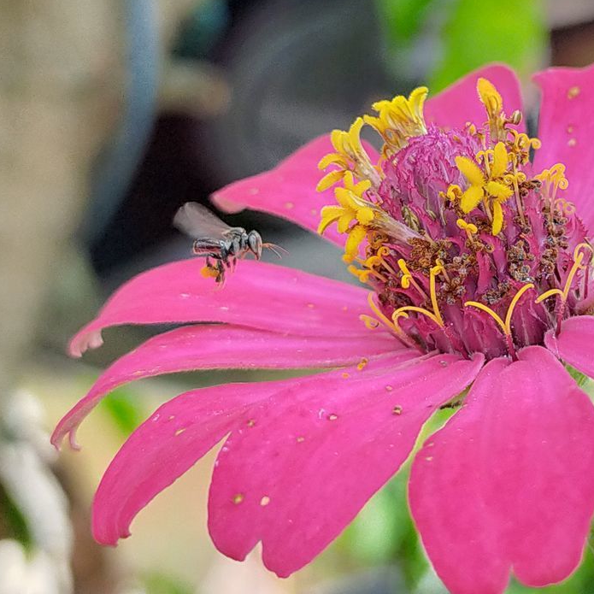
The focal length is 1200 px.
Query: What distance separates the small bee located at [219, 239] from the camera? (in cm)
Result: about 8.6 centimeters
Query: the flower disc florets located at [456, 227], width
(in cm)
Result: about 1.9 centimeters
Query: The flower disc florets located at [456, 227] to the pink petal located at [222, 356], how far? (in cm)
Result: about 2.1 centimeters
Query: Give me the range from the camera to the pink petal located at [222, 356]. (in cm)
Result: about 7.9 centimeters
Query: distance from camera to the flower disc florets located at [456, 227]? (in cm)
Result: about 9.2 centimeters
